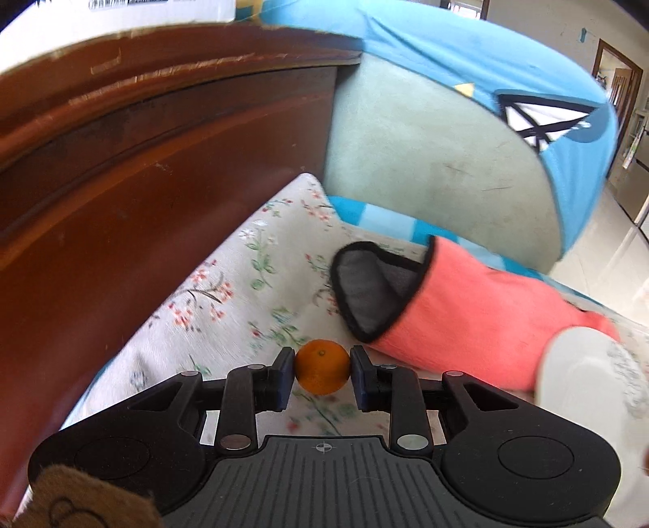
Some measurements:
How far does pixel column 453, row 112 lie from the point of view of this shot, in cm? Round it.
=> ~25 cm
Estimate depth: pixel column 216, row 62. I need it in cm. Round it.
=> ~11 cm
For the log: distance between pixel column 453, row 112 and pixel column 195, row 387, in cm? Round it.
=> ~31 cm
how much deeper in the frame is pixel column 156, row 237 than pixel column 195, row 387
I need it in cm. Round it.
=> ~5 cm
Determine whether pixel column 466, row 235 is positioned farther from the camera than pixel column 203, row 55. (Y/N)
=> Y
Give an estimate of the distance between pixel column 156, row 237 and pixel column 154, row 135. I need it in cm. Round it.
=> ~5 cm
